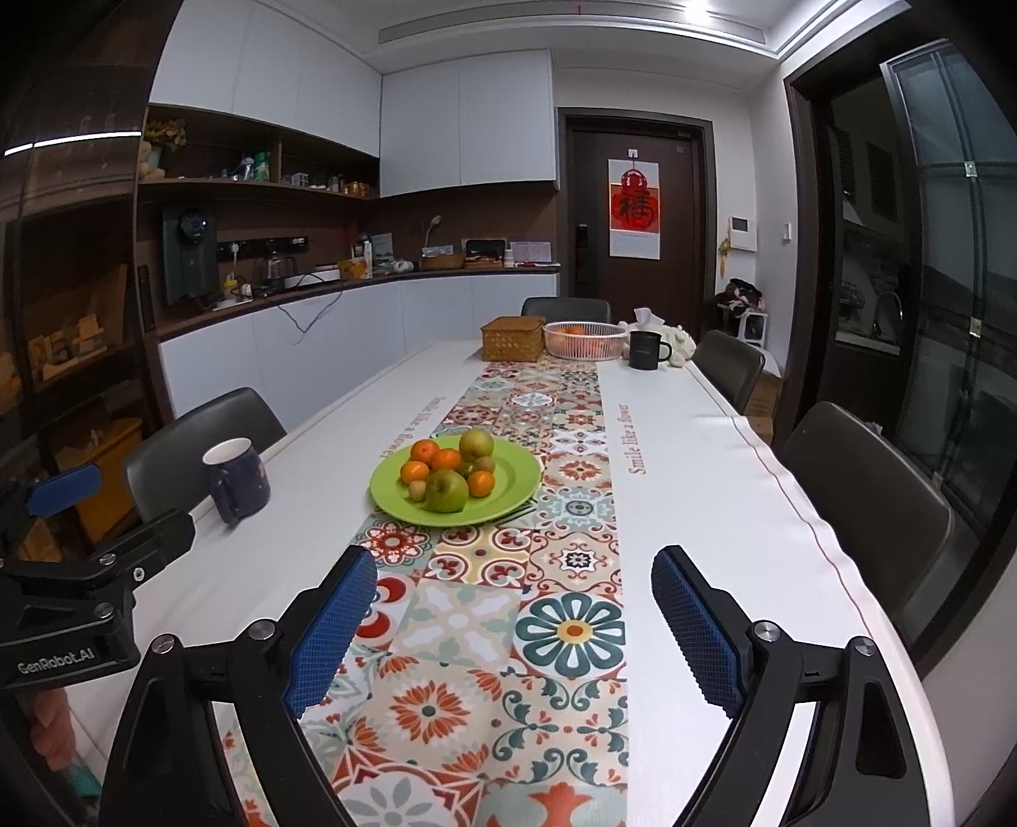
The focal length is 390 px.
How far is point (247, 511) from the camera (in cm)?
42.9
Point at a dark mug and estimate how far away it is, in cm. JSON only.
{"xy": [238, 481], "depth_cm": 41.0}
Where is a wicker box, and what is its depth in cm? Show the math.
Pixel: (510, 337)
Opposite edges: (482, 338), (543, 339)
Span in pixels = √((543 - 482)² + (339 - 338)²) = 61 px
True span ≈ 17.1 cm
Distance = focal length · true span / span in pixels = 390 · 17.1 / 61 = 109.3 cm
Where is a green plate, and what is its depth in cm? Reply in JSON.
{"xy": [517, 469], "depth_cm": 52.1}
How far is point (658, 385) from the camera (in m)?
0.881
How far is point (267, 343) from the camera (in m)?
1.130
